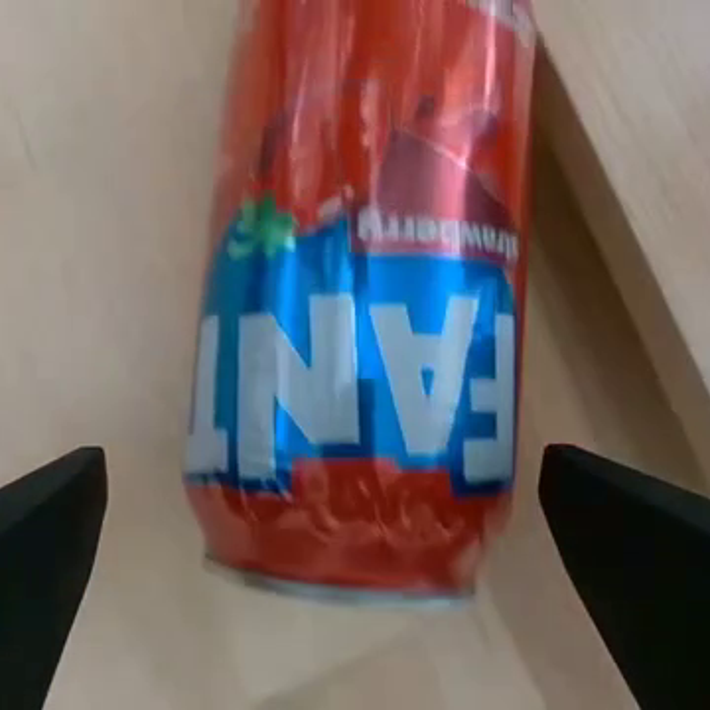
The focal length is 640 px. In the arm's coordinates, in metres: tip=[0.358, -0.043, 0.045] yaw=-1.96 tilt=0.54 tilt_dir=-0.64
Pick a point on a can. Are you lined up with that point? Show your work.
Can: pixel (352, 426)
Where the gripper would land: (336, 468)
Gap right in the picture ~ -0.004 m
Gap up in the picture ~ 0.006 m
Picture right, in the arm's axes = (cos(yaw), sin(yaw)) = (cos(-1.96), sin(-1.96)) = (-0.379, -0.925)
Picture up, in the arm's axes = (-sin(yaw), cos(yaw)) = (0.925, -0.379)
Move = gap right * picture right + gap up * picture up = -0.004 * (-0.379, -0.925) + 0.006 * (0.925, -0.379) = (0.007, 0.001) m
New position = tip + move = (0.358, -0.043) + (0.007, 0.001) = (0.365, -0.042) m
Length of the move = sqrt(0.007**2 + 0.001**2) = 0.007 m
Lined up (within 0.02 m)? 0.007 < 0.02, so yes
